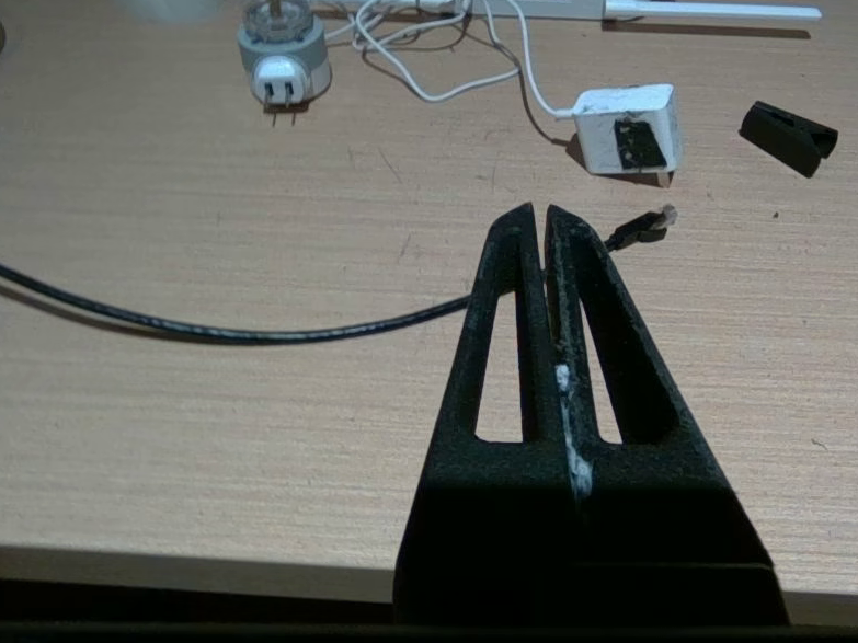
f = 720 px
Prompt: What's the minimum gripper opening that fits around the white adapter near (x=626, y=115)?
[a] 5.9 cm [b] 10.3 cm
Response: a

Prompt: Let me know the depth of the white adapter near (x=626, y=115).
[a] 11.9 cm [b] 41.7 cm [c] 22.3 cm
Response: b

